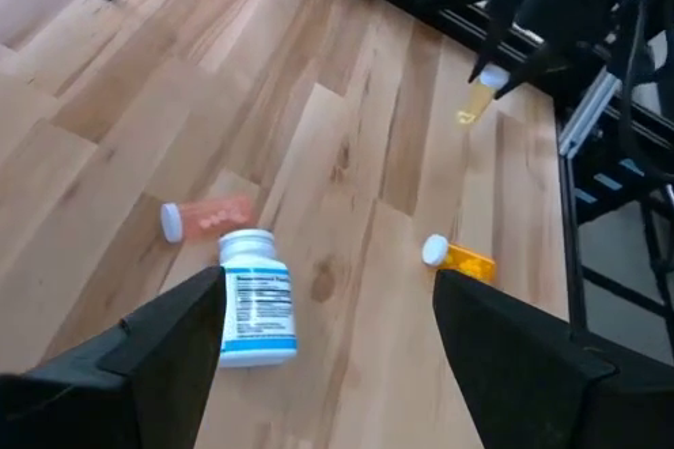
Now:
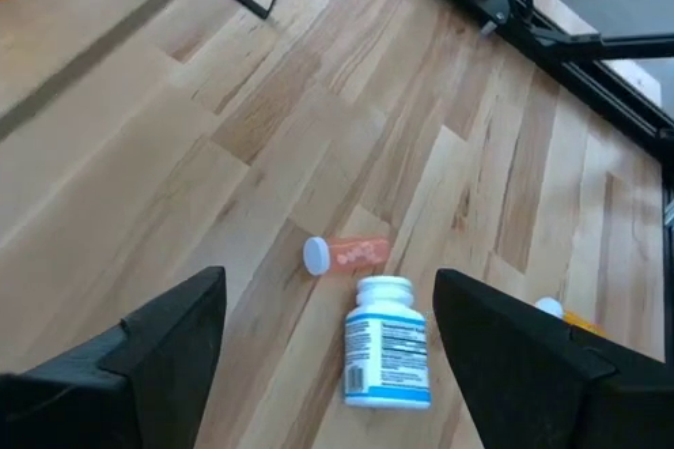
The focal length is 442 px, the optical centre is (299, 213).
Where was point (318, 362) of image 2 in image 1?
hidden
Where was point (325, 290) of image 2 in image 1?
[190, 256]
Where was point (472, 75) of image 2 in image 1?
[346, 33]
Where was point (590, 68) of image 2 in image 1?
[467, 13]
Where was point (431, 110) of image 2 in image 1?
[302, 70]
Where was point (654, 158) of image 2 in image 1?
[544, 92]
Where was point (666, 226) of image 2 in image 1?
[561, 155]
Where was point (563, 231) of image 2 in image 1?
[452, 172]
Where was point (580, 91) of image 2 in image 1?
[463, 38]
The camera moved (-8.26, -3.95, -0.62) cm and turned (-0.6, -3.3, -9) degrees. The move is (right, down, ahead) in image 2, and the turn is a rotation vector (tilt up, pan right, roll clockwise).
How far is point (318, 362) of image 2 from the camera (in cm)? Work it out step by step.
Same point in image 1: hidden, so can't triangulate
Estimated depth ~ 29.9 cm
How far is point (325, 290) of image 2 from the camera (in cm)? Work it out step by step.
Same point in image 1: (190, 256)
Lens distortion: small
Corrected for the turn = (190, 256) rotated by (0.6, 3.3, 9) degrees = (212, 235)
Disparity in x = 212 - 325 = -113 px
Pixels from centre = 212 - 299 = -87 px
Depth = (focal length * move right - pixels from centre * move ahead) / disparity = (442 * (-8.26) - (-87) * (-0.62)) / (-113) = (-3650.92 - 53.94) / (-113) = -3704.86 / (-113) = 32.8 cm
